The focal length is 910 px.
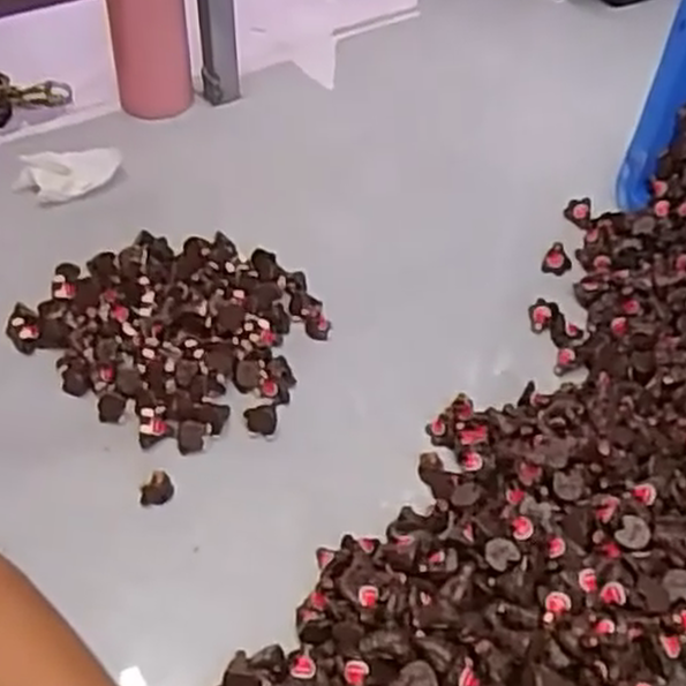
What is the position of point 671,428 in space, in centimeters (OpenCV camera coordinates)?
(19.7, 5.1, 54.7)

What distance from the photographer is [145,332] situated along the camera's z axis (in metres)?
0.620

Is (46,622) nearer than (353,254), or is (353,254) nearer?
(46,622)

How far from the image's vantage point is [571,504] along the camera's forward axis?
0.531 meters

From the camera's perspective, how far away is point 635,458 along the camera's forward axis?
1.763ft

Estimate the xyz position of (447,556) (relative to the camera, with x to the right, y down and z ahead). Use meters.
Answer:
(0.058, 0.118, 0.502)

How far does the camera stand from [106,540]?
0.544 m

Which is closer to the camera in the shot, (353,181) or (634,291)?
(634,291)

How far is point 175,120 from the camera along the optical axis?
2.770ft

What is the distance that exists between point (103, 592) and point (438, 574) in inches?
7.68

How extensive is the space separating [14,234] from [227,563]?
0.349 meters

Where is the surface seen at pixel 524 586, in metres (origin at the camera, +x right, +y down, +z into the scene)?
(0.096, 0.129, 0.480)

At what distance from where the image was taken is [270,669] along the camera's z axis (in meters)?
0.468

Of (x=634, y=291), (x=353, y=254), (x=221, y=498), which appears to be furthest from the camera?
(x=353, y=254)

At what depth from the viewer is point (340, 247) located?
2.621 ft

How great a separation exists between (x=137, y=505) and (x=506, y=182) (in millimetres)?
443

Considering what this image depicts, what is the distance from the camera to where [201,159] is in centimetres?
82.0

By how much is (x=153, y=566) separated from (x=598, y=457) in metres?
0.269

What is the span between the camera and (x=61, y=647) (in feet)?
1.393

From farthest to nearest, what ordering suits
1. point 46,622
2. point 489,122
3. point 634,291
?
1. point 489,122
2. point 634,291
3. point 46,622

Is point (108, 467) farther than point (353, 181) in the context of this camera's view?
No

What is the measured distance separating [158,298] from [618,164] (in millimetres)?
393

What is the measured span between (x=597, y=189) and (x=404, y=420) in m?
0.286
